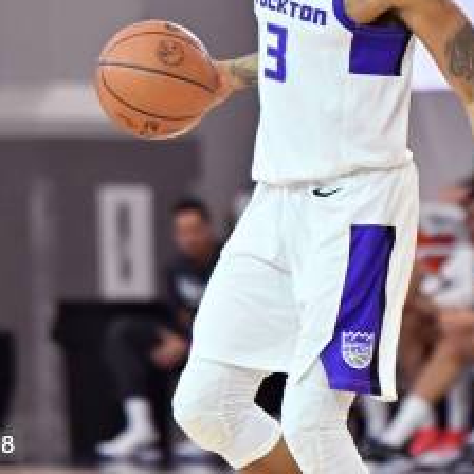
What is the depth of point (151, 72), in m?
9.206
